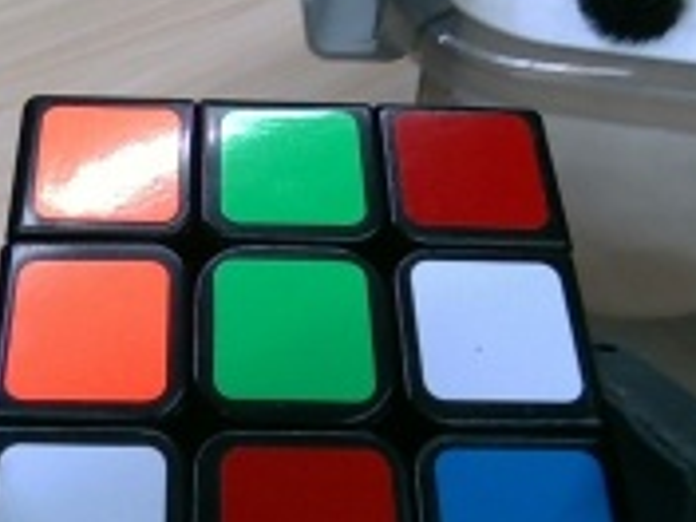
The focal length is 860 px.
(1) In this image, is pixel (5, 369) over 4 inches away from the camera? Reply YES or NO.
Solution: NO
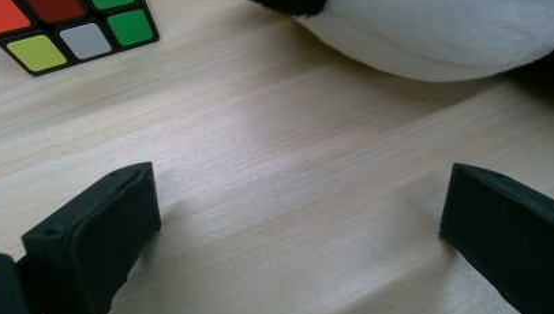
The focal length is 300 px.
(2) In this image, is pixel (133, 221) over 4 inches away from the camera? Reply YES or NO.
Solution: NO
